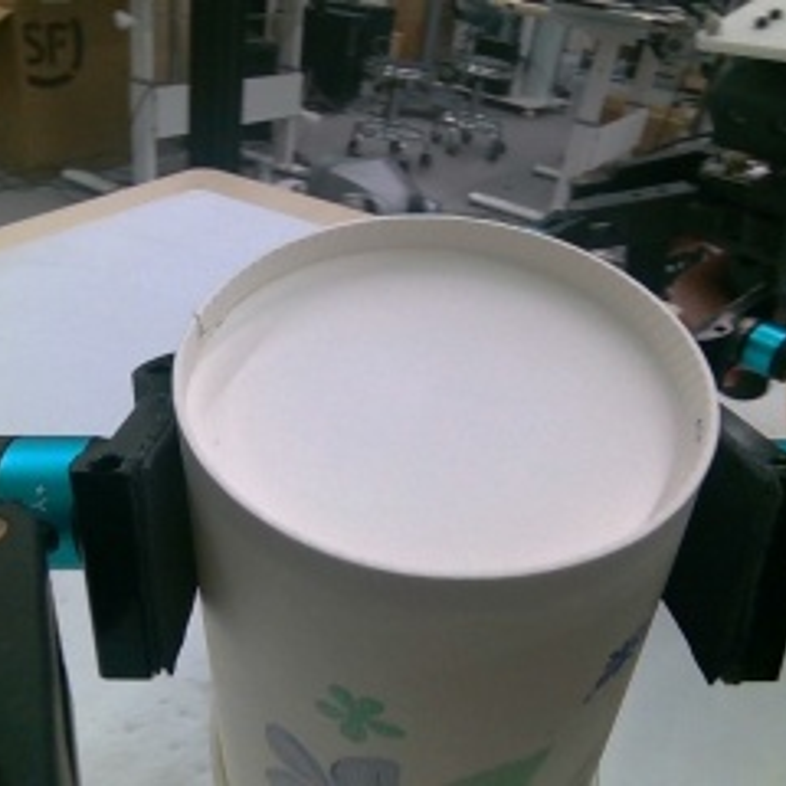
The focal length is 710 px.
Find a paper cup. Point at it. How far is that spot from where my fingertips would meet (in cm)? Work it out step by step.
Where the fingertips would meet: pixel (411, 439), depth ≈ 11.4 cm
Paper cup: pixel (450, 401), depth ≈ 9.0 cm
Ahead = object depth - fingertip depth = 9.0 - 11.4 = -2.4 cm
Right of the fingertips ≈ 0.3 cm
Down from the fingertips ≈ -0.6 cm
Distance = √(ahead² + right² + down²) = √((-2.4)² + 0.3² + (-0.6)²) = 2.5 cm
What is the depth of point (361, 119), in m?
3.77
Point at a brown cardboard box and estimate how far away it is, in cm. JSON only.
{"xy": [47, 44], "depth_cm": 228.7}
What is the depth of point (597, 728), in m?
0.09
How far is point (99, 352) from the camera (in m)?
0.39
